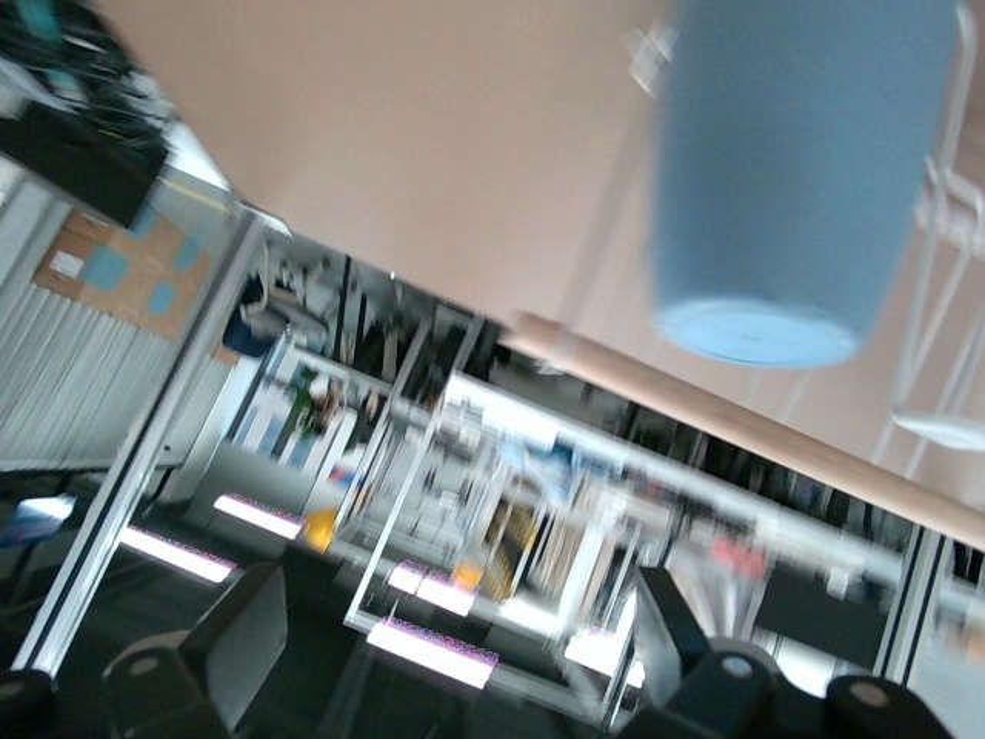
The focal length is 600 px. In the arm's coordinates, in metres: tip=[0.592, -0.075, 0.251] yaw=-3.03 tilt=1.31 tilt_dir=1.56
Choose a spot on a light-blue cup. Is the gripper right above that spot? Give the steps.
Light-blue cup: pixel (801, 170)
Spot straight below the gripper: above the picture
Offset right in the picture ≈ 0.036 m
Offset up in the picture ≈ 0.048 m, ignoring height (the point only appears below the landing spot because of the viewpoint)
Picture right, in the arm's axes = (cos(yaw), sin(yaw)) = (cos(-3.03), sin(-3.03)) = (-0.994, -0.111)
Picture up, in the arm's axes = (-sin(yaw), cos(yaw)) = (0.111, -0.994)
Move = offset right * picture right + offset up * picture up = 0.036 * (-0.994, -0.111) + 0.048 * (0.111, -0.994) = (-0.030, -0.052) m
Goal = tip + move = (0.592, -0.075) + (-0.030, -0.052) = (0.562, -0.127) m
Distance to move = sqrt((-0.030)^2 + (-0.052)^2) = 0.060 m
Lined up (within 0.02 m)? 0.060 >= 0.02, so no
